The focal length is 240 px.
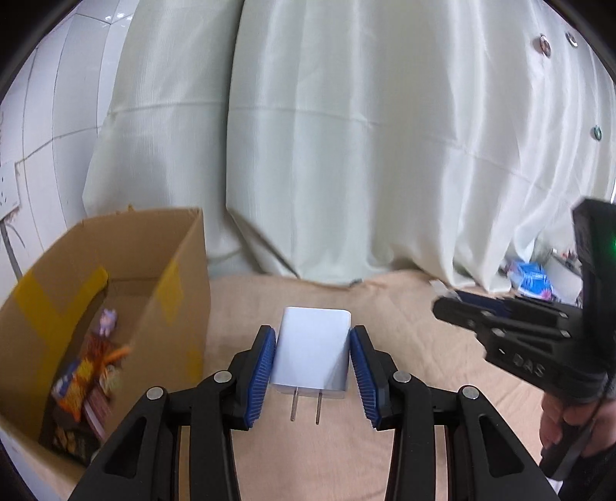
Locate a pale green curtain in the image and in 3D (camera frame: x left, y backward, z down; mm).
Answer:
(347, 135), at (-53, -313, -195)

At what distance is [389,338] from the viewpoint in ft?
1.10

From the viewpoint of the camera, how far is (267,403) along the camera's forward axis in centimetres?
23.8

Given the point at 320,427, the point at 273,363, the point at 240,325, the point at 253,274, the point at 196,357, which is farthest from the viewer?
the point at 253,274

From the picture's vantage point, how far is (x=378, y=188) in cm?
37.7

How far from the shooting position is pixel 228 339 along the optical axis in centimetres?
31.2

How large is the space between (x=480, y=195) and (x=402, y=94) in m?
0.25

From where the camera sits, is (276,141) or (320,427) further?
(276,141)

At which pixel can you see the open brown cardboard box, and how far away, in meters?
(181,270), 0.209 meters

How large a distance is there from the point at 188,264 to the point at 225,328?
136 millimetres

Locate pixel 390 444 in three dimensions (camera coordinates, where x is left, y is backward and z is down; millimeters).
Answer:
(-88, -197, 197)

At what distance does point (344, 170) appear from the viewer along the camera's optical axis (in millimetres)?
348

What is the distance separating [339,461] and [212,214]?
1.235 ft

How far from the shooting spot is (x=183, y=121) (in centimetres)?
22.9

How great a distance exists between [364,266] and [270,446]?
0.37 metres

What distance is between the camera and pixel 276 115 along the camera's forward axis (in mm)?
260

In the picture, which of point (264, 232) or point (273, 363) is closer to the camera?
point (273, 363)

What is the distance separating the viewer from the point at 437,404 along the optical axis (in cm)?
6.2

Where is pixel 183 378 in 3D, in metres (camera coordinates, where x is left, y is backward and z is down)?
(0.126, -0.191, 0.111)
